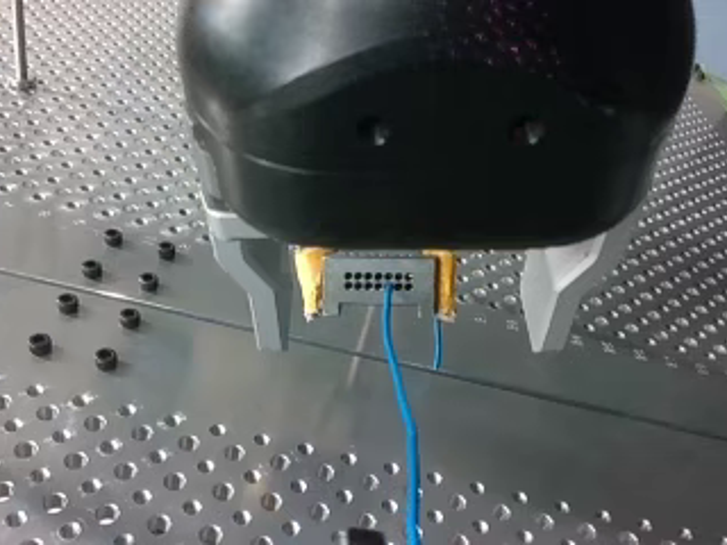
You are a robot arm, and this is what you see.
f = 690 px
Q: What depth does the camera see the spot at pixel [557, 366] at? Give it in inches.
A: Its depth is about 16 in.
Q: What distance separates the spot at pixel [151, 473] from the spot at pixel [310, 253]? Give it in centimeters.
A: Around 11 cm.
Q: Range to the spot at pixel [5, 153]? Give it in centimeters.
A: 43 cm from the camera.
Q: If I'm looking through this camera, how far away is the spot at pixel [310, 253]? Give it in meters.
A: The depth is 0.28 m.
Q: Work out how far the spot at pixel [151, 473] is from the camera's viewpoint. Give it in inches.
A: The spot at pixel [151, 473] sits about 11 in away.
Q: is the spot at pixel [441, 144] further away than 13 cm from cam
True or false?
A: False
